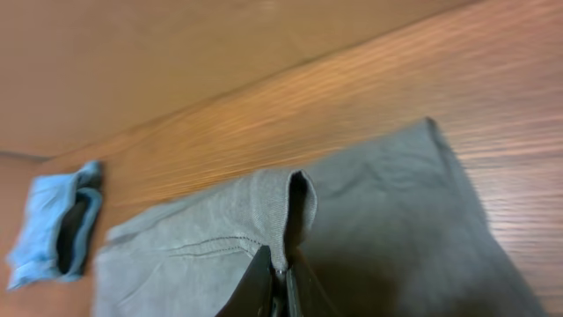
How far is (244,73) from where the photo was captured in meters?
0.412

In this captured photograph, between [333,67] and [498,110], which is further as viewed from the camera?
[333,67]

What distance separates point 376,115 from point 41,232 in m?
0.622

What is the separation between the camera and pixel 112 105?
19.83 inches

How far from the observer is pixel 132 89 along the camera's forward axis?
45.5cm

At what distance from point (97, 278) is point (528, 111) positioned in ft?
2.105

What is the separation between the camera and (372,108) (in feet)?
1.032

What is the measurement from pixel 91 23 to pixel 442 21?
390 mm

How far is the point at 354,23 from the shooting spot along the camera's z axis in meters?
0.321

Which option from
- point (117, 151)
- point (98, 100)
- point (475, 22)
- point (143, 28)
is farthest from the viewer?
point (117, 151)

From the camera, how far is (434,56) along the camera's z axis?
0.294 metres

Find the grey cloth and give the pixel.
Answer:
(274,231)

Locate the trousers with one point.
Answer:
(378, 219)

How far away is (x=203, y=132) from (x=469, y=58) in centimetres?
36.7

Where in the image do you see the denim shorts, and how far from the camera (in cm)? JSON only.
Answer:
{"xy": [53, 224], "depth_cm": 51.4}

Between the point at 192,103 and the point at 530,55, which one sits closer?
the point at 530,55

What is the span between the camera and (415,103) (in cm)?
29.0

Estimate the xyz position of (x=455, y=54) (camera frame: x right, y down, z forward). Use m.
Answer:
(0.176, -0.103, 0.283)

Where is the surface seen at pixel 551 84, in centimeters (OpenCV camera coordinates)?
(22.4, -6.0, 23.3)

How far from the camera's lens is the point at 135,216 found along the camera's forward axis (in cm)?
49.1
